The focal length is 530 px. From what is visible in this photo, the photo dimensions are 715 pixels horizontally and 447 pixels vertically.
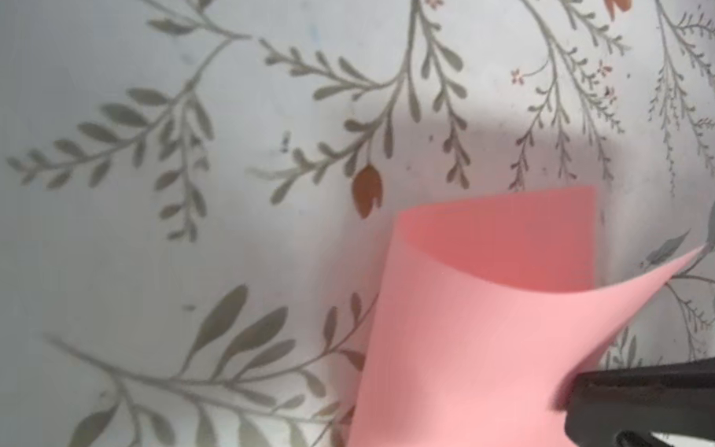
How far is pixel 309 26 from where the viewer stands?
0.112m

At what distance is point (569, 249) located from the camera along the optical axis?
6.06 inches

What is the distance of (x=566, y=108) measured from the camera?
14.8 centimetres

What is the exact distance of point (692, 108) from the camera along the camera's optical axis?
17.8cm

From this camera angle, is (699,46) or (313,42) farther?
(699,46)

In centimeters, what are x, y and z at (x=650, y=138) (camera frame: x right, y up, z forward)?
(10.0, 2.7, 16.8)

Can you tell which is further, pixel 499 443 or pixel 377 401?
pixel 499 443

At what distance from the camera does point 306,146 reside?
11.4cm

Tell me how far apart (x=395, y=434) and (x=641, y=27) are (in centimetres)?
13.9

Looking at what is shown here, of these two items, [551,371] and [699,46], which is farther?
[699,46]

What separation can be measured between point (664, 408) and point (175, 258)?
0.128 metres

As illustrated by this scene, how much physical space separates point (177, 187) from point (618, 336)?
0.480 ft

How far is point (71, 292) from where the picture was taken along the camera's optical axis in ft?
0.322

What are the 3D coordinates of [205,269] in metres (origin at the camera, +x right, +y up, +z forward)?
(-0.028, -0.008, 0.107)

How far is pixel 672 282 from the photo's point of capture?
184mm

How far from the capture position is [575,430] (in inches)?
5.84

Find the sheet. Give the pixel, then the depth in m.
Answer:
[469,410], 0.139 m

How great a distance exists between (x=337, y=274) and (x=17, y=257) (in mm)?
55
